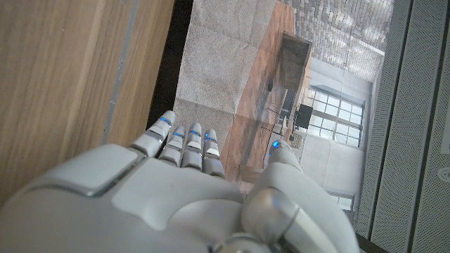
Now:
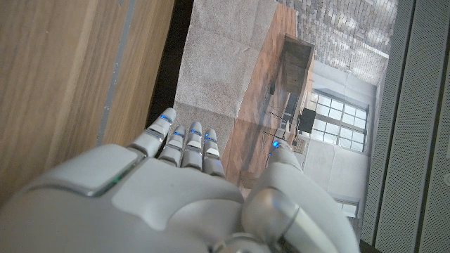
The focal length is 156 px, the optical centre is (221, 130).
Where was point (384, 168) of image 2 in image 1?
[380, 164]
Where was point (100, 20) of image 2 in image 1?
[108, 18]
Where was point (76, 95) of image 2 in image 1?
[86, 89]
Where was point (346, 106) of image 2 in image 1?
[343, 102]
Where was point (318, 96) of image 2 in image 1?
[315, 93]
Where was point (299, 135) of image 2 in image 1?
[296, 130]
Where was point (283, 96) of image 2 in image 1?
[280, 93]
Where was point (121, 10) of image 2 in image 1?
[126, 9]
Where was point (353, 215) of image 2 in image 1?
[348, 208]
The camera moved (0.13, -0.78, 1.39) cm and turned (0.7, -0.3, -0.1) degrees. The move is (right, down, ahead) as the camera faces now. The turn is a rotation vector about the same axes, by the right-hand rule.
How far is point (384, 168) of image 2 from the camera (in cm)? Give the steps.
Same point in image 1: (380, 164)
Lens distortion: small
Without the rotation = (380, 164) rotated by (-0.7, 0.3, 0.1) degrees = (382, 166)
Shift in x = 382 - 384 = -2 px, too small to triangulate
Estimated depth ≈ 110.3 cm
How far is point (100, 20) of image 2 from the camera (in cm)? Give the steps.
Same point in image 1: (108, 18)
Lens distortion: small, but non-square pixels can throw off triangulation
Estimated depth ≈ 18.3 cm
